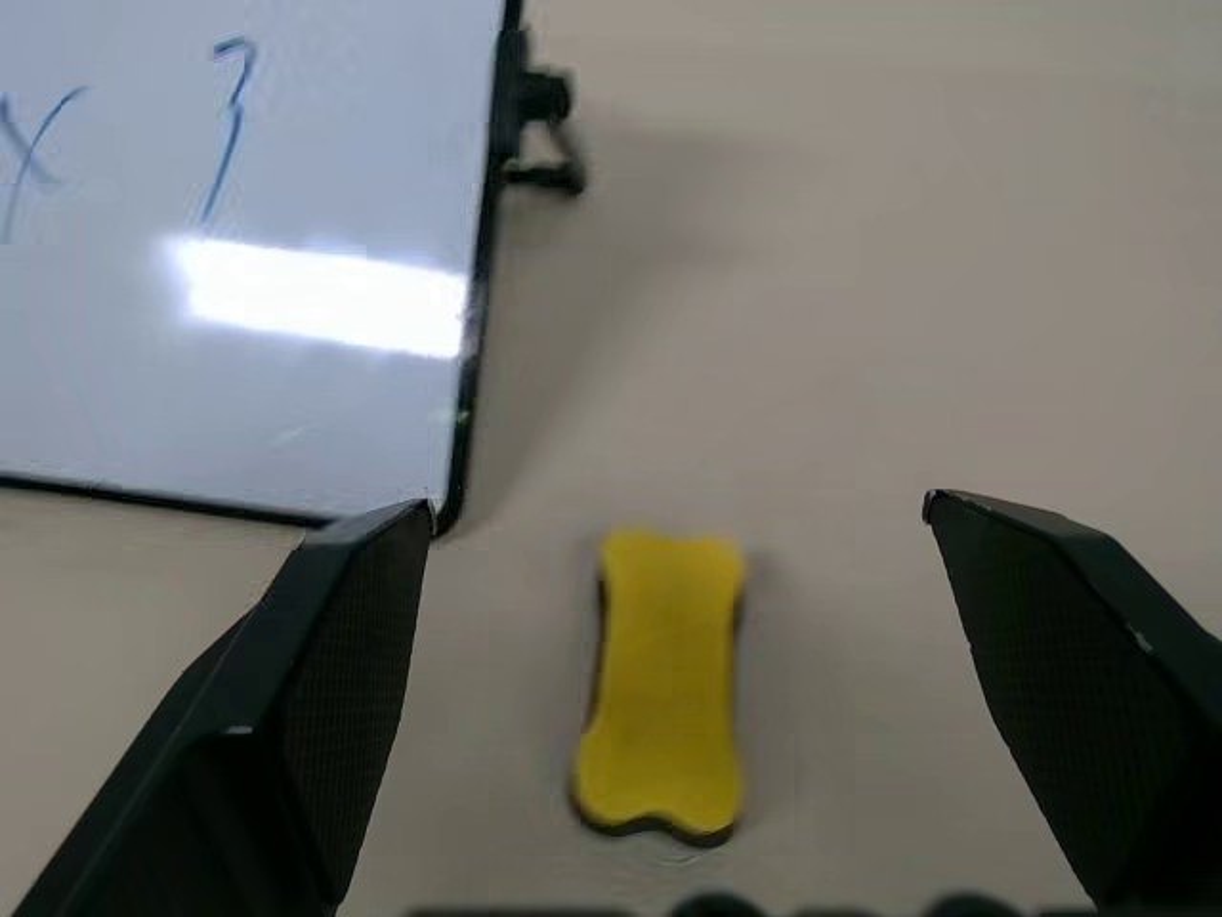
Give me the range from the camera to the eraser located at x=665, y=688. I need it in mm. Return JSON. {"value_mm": 172}
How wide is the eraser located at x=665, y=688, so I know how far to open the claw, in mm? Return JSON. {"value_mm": 32}
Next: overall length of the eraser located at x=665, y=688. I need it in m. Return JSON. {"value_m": 0.068}
